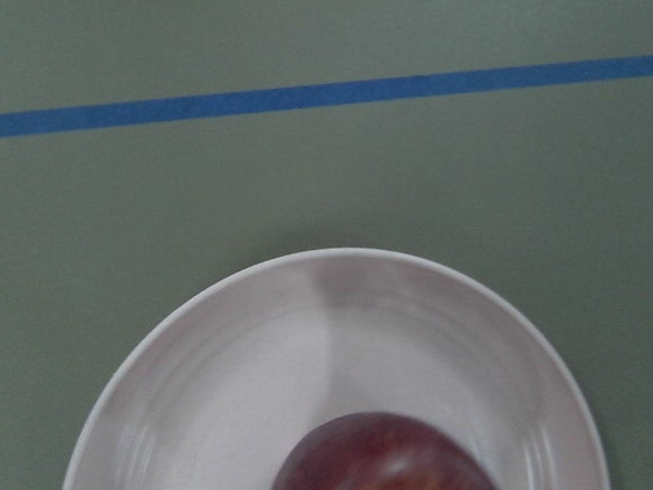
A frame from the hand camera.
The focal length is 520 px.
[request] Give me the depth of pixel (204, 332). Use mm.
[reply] 199 mm
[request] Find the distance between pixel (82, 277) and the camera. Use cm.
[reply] 21.4 cm
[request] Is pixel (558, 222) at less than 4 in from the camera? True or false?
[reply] false
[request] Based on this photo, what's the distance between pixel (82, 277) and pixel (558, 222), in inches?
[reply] 8.1 in
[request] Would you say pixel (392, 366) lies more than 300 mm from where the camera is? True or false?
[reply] false
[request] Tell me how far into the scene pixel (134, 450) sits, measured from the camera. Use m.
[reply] 0.199 m
